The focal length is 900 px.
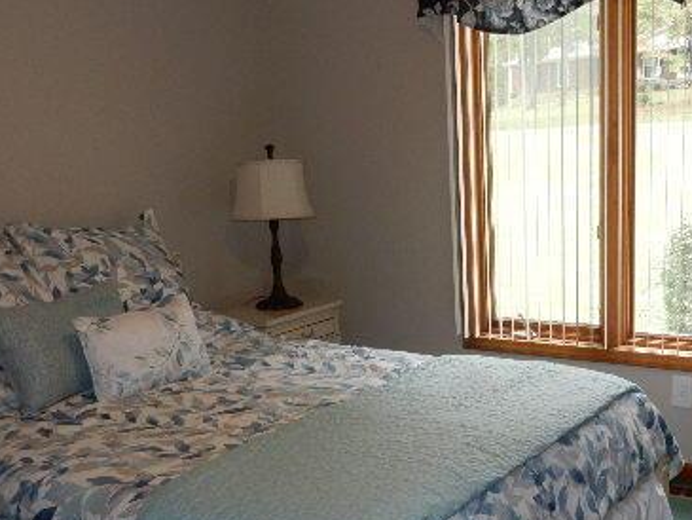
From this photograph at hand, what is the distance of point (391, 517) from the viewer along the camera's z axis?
1.74 meters

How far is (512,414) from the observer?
230cm

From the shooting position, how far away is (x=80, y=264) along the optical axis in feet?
10.2

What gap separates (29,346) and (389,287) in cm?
194

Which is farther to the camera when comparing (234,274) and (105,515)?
(234,274)

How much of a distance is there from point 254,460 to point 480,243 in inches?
83.9

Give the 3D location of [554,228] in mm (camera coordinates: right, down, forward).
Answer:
(869, -129, 3732)

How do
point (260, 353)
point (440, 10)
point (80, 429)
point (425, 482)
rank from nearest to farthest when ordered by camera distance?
point (425, 482) → point (80, 429) → point (260, 353) → point (440, 10)

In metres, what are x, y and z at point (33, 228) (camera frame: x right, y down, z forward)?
(-1.07, -0.10, 3.17)

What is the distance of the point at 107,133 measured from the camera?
12.1ft

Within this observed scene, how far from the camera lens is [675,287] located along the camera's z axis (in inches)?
137

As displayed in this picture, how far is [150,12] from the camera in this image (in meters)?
3.87

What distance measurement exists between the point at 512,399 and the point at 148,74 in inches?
87.9

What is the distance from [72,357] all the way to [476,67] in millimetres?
2081

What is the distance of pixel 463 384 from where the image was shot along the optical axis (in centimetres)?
258

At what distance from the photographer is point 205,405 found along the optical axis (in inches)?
101

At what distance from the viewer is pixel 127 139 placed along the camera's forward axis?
149 inches

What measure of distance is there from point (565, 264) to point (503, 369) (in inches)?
45.2

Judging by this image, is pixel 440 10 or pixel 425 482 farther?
pixel 440 10

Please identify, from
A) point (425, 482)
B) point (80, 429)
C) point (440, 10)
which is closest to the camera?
point (425, 482)

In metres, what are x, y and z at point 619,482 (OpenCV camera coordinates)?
(0.73, 0.60, 2.35)

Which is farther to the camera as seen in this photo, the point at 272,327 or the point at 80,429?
the point at 272,327

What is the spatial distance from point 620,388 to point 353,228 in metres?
1.95
